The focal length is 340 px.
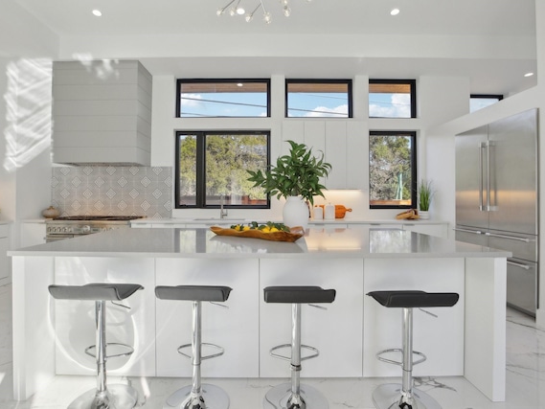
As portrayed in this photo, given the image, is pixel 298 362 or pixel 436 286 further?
pixel 436 286

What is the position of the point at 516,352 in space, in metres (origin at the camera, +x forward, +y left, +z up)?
(2.70, -1.90, -1.16)

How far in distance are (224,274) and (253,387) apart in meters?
0.73

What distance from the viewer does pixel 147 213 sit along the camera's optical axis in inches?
199

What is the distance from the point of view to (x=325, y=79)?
5194 mm

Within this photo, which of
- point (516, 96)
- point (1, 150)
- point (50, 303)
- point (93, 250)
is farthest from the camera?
point (1, 150)

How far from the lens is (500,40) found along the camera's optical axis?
4.62 m

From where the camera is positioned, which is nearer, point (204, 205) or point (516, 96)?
point (516, 96)

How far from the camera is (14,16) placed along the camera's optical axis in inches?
156

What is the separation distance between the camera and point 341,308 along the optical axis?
225cm

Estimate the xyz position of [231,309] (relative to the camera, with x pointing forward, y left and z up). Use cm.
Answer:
(222, 27, -69)

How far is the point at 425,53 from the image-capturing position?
4590 millimetres

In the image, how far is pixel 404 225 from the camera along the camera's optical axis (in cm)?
457

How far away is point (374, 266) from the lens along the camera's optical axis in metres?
2.25

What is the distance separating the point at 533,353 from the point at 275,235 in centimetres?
225

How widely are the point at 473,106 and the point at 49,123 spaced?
6708 mm

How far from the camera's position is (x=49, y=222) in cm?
434

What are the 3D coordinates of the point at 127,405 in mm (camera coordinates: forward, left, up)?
(1907, 828, -1150)

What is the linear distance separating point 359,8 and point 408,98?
5.92 feet

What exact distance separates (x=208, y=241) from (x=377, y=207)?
11.9 feet

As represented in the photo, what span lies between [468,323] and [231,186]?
3628 millimetres

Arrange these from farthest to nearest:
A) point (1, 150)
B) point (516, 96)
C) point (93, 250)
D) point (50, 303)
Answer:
point (1, 150) > point (516, 96) > point (50, 303) > point (93, 250)
